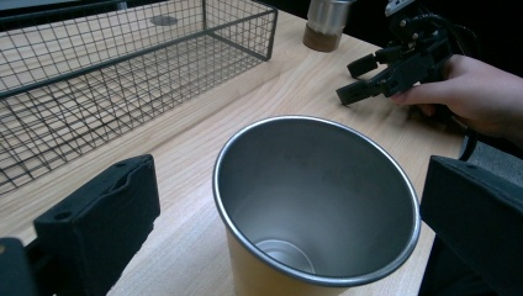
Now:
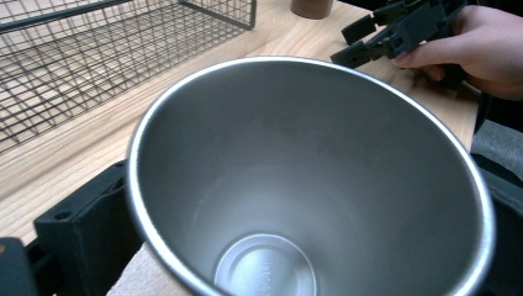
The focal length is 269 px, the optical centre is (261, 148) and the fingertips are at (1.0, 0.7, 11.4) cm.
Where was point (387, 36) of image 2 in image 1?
[384, 78]
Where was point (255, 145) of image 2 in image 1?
[276, 171]
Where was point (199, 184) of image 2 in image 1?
[236, 197]
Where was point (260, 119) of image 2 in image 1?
[283, 154]
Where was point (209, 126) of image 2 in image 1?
[247, 158]
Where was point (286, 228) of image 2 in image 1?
[294, 236]
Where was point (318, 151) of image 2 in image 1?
[323, 179]
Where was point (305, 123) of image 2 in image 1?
[312, 158]
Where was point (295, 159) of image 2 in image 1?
[303, 182]
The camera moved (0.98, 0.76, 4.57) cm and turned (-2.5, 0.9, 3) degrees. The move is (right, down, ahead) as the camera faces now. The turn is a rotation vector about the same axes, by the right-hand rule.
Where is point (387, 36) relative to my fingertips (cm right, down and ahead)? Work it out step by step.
Match in image 1: (384, 78)
Lens distortion: small
With the camera's turn undone = (384, 78) rotated by (2.5, -0.9, -3) degrees = (376, 60)
Parallax in y = 60 - 36 = 24 px
Pixels from centre = 60 - 148 = -88 px
Depth = (focal length * move down - pixels from centre * move ahead) / parallax = (269 * 0.76 - (-88) * 4.57) / 24 = (204.44 - (-402.16)) / 24 = 606.6 / 24 = 25.3 cm
Right of the camera ≈ 12.0 cm
Down from the camera ≈ -10.6 cm
Offset = (right, down, depth) - fingertips = (12.0, -10.6, 25.3) - (1.0, 0.7, 11.4) = (11.0, -11.3, 13.9) cm
Would the fingertips close on that exact spot? no
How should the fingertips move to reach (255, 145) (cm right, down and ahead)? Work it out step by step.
Match in image 1: (276, 171)
Lens distortion: small
With the camera's turn undone = (276, 171) rotated by (2.5, -0.9, -3) degrees = (273, 159)
Parallax in x = 273 - 255 = 18 px
Pixels from centre = 273 - 261 = 12 px
Depth = (focal length * move right - pixels from centre * move ahead) / parallax = (269 * 0.98 - 12 * 4.57) / 18 = (263.62 - 54.84) / 18 = 208.78 / 18 = 11.6 cm
Right of the camera = (x - centre x) * depth / focal length = (255 - 261) * 11.6 / 269 = -0.3 cm
Down from the camera = (y - centre y) * depth / focal length = (145 - 148) * 11.6 / 269 = -0.1 cm
Offset = (right, down, depth) - fingertips = (-0.3, -0.1, 11.6) - (1.0, 0.7, 11.4) = (-1.3, -0.8, 0.2) cm
Would the fingertips close on that exact spot? yes
